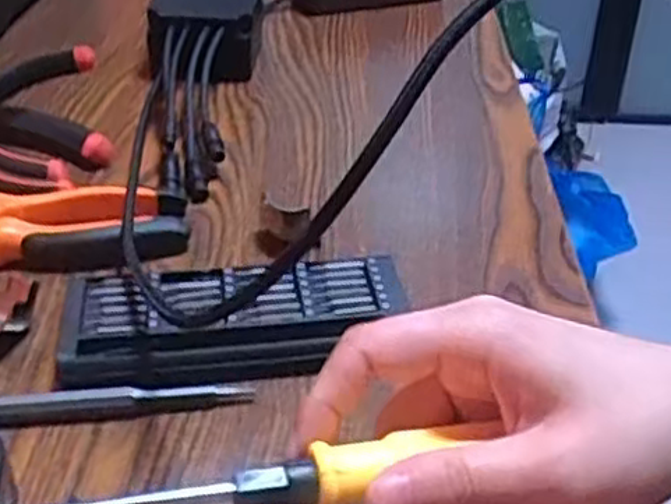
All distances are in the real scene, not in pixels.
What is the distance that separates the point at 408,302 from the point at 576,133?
5.185 feet

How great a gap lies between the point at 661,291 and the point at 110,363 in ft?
4.049

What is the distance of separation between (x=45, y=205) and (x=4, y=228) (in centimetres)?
2.5

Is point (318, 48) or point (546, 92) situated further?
point (546, 92)

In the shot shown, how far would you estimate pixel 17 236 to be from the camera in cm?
44.3

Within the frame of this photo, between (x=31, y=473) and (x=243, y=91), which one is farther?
(x=243, y=91)

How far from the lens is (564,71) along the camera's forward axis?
178.7cm

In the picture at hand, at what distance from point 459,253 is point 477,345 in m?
0.211

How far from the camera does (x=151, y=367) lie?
384 mm

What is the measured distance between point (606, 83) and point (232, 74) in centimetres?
148.0

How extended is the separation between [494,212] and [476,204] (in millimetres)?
15

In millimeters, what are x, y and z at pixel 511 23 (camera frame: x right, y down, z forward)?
(346, -451, 1719)

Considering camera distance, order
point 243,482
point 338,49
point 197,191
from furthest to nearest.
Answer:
point 338,49 > point 197,191 > point 243,482

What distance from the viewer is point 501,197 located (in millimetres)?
514

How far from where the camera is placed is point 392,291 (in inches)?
16.97

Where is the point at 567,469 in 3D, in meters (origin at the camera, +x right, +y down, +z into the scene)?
(0.062, 0.057, 0.244)

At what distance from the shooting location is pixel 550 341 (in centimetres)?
26.5

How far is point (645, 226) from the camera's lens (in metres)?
1.440

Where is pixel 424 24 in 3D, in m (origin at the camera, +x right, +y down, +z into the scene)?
(0.077, -0.197, 0.756)

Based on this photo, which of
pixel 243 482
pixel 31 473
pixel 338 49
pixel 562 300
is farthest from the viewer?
pixel 338 49

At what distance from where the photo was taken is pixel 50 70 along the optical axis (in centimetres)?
52.6

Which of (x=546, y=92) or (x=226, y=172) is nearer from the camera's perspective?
(x=226, y=172)

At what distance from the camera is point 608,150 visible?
5.968 ft
